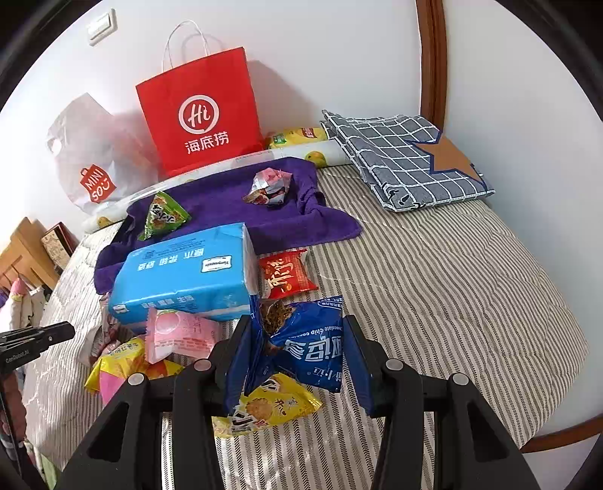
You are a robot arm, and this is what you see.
Given the folded checked cloth at 407,158 and the red snack at 286,274, the farther one from the lens is the folded checked cloth.
Relative to the camera, the yellow cracker pack at 263,411 sits at a depth of 4.9 in.
The tissue pack at 185,271 appears at a camera distance of 7.5 in.
The red paper bag at 199,112 is at a depth of 13.9 in.
The distance between the camera and the blue chocolate-chip cookie bag at 305,346 comes out to 4.0 in.
The depth of pixel 202,141 is 15.8 in.
